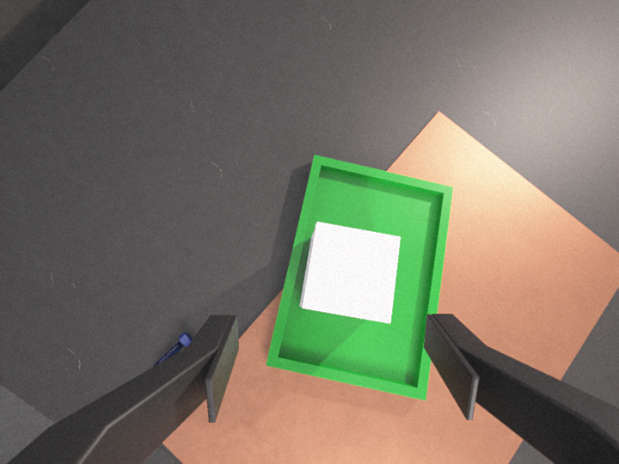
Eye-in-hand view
Is distance camera to the tray located at x=416, y=284 smaller than 60 cm? (yes/no) yes
Is distance camera to the block located at x=351, y=272 smaller than 40 cm? (yes/no) yes
Is distance camera to the surface at x=358, y=283 smaller than 9.8 cm? (yes/no) no
Is distance camera to the bolt located at x=176, y=347 smaller than 10 cm? (yes/no) no
Is distance camera to the surface at x=530, y=158 smaller than 74 cm? (yes/no) yes
Is distance camera to the surface at x=176, y=86 smaller than 45 cm? (yes/no) yes
Between the bolt located at x=176, y=347 and the tray located at x=416, y=284, what's the distance? Roughly 19.6 cm in a straight line.
